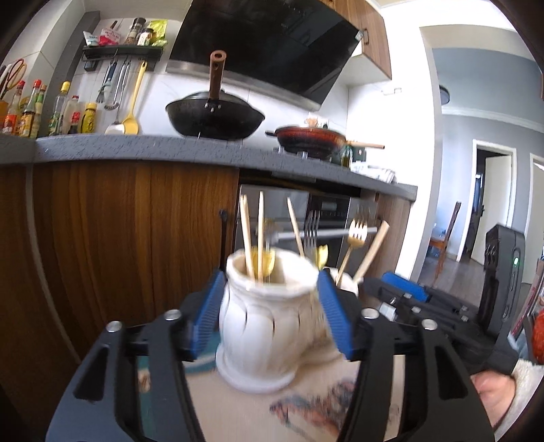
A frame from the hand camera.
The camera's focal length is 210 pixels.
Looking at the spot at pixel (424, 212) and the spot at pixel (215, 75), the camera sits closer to the spot at pixel (215, 75).
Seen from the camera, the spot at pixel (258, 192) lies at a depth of 472 mm.
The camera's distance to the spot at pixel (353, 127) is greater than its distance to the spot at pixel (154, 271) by 916 mm.
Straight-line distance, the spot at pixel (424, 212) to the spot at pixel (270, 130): 969 mm.
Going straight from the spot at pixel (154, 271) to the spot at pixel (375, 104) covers 1497 mm.
